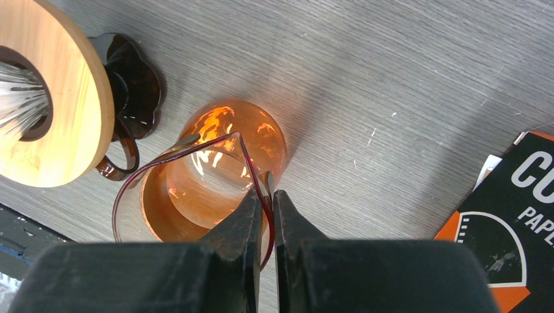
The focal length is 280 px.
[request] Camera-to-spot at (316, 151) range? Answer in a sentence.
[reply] Its depth is about 24.4 cm.
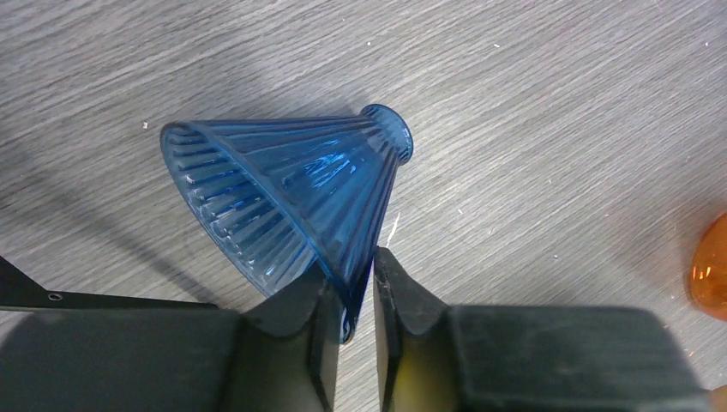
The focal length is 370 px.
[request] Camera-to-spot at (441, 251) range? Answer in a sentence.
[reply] Its depth is about 20.8 cm.
